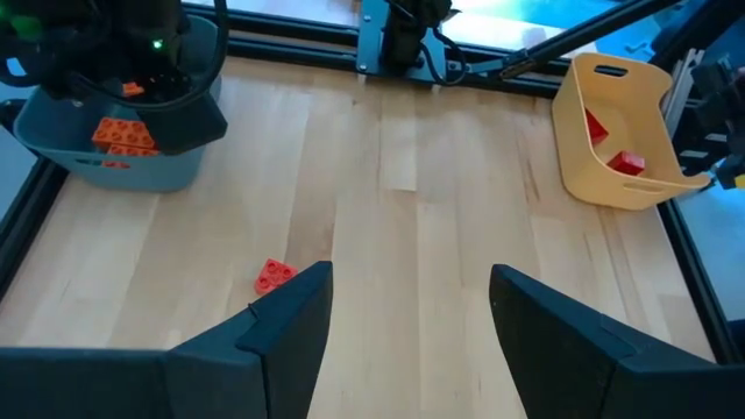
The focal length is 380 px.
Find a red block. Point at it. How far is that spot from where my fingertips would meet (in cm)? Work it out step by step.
Where the fingertips would meet: at (411, 279), depth ≈ 11.0 cm
Red block: at (632, 164), depth ≈ 48.7 cm
Forward = object depth - fingertip depth = 48.7 - 11.0 = 37.7 cm
Right of the fingertips ≈ 32.5 cm
Down from the fingertips ≈ -8.2 cm
Distance = √(forward² + right² + down²) = √(37.7² + 32.5² + (-8.2)²) = 50.4 cm
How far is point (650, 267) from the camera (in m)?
0.46
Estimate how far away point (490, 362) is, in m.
0.37
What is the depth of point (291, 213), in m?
0.42
